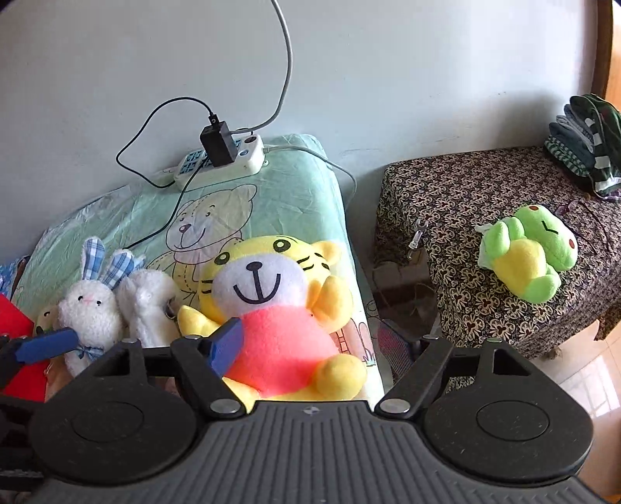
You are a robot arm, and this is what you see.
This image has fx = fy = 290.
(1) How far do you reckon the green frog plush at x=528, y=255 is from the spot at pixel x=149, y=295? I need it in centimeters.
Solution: The real-world distance between the green frog plush at x=528, y=255 and the spot at pixel x=149, y=295 is approximately 48.8 centimeters.
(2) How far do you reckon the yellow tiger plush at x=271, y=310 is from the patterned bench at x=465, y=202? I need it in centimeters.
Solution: The real-world distance between the yellow tiger plush at x=271, y=310 and the patterned bench at x=465, y=202 is approximately 48.5 centimeters.
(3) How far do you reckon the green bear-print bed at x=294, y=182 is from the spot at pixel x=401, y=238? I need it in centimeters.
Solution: The real-world distance between the green bear-print bed at x=294, y=182 and the spot at pixel x=401, y=238 is approximately 42.6 centimeters.
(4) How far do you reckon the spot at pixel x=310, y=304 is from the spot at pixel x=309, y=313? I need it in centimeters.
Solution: The real-world distance between the spot at pixel x=310, y=304 and the spot at pixel x=309, y=313 is approximately 0.8 centimeters.
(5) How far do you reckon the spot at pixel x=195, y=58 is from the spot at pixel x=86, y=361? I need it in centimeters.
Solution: The real-world distance between the spot at pixel x=195, y=58 and the spot at pixel x=86, y=361 is approximately 50.7 centimeters.
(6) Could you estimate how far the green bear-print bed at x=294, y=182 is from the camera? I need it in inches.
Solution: In camera coordinates, the green bear-print bed at x=294, y=182 has a depth of 16.8 inches.
